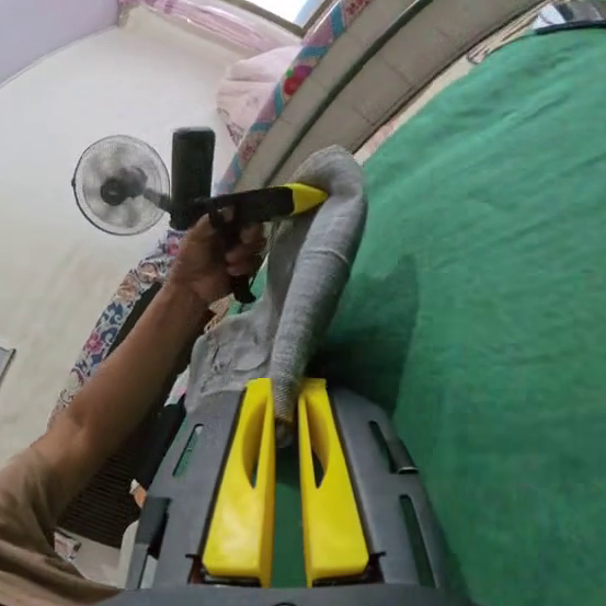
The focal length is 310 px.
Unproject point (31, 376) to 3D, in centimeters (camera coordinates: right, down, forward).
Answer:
(-133.4, 26.2, 113.1)

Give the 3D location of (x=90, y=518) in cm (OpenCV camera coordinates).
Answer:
(-98.1, 89.7, 94.2)

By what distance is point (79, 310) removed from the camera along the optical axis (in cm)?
134.0

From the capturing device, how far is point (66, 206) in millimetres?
1481

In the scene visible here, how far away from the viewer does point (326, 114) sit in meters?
1.044

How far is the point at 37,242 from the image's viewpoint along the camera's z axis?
1347 mm

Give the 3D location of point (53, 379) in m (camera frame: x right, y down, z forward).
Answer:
(-1.220, 0.291, 1.176)

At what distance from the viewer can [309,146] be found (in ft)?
3.848

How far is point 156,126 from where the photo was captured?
1.951 m

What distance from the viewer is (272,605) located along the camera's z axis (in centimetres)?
3.4

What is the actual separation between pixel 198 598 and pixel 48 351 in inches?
67.21

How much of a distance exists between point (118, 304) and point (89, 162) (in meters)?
0.678

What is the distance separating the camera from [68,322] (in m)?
1.297

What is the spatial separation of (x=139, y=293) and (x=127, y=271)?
7.89 inches

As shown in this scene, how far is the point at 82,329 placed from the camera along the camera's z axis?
131.8 centimetres
